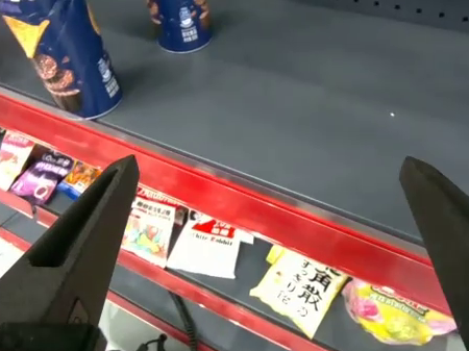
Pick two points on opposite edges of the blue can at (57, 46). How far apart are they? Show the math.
True size ≈ 5.9 cm
Edges: (32, 62), (95, 24)
Size in the image = √((95 - 32)² + (62 - 24)²) = 74 px
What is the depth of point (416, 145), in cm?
29.8
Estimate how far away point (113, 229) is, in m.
0.103
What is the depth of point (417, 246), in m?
0.241
